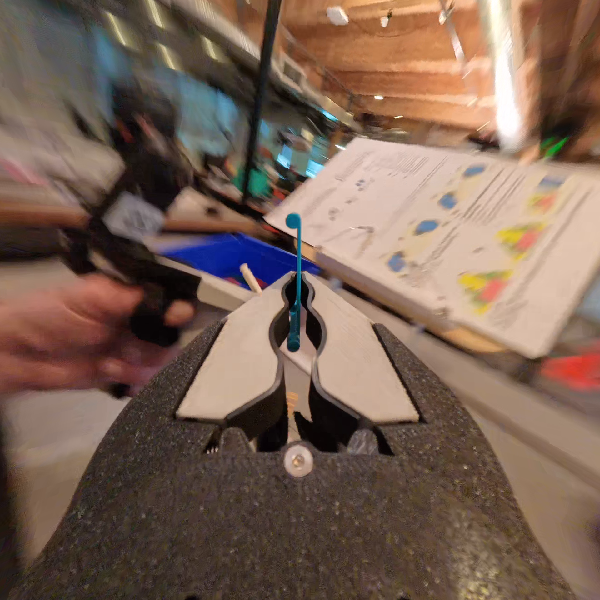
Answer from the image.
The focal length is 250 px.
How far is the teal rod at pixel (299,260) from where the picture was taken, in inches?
Maybe 4.9 inches.
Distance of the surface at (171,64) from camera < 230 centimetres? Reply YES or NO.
NO
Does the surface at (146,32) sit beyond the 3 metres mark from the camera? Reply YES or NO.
YES
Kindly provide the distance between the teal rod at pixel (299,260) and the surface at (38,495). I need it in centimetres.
~27.7 centimetres
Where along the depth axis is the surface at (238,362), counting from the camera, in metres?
Depth: 0.079 metres.
